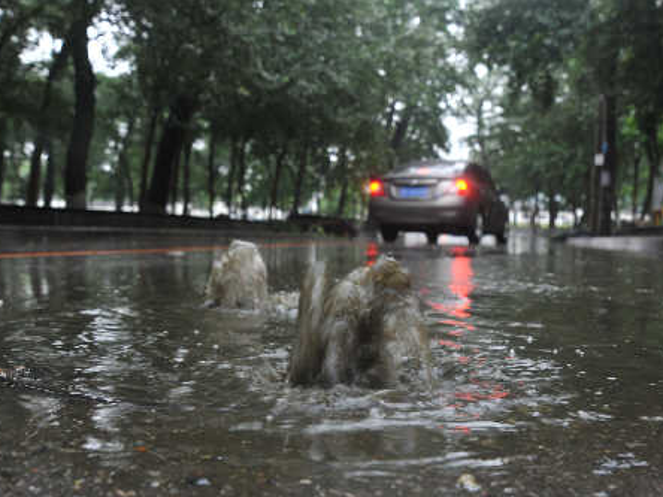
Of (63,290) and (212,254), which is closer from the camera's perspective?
(63,290)

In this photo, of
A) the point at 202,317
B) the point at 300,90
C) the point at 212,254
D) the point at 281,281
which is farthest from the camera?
the point at 300,90

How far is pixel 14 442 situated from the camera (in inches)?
84.2

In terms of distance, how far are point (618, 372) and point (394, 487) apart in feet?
5.48

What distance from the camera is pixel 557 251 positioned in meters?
18.2

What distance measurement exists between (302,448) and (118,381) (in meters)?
1.03

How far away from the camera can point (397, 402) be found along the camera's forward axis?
2.59 metres

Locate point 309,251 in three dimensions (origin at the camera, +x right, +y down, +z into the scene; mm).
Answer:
(-401, 56, 15249)

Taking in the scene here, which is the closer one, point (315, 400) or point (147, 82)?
point (315, 400)

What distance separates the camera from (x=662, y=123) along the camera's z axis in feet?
81.9

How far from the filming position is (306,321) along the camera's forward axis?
2901 millimetres

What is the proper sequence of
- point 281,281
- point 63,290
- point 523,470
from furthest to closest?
point 281,281 → point 63,290 → point 523,470

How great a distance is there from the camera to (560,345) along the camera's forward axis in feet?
12.7

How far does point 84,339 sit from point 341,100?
24.0 metres

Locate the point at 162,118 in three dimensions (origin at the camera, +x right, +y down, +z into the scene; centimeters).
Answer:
(-560, -430, 2732)

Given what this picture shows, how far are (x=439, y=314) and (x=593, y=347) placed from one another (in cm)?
139

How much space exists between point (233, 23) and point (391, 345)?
16.2 meters

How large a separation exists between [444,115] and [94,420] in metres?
39.1

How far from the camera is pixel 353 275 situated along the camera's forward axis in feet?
9.70

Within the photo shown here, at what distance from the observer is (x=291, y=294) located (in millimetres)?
5700

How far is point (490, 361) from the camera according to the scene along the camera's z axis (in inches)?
132

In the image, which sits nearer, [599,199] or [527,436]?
[527,436]

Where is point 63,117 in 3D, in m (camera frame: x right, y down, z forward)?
(-9.58, -4.70, 29.71)
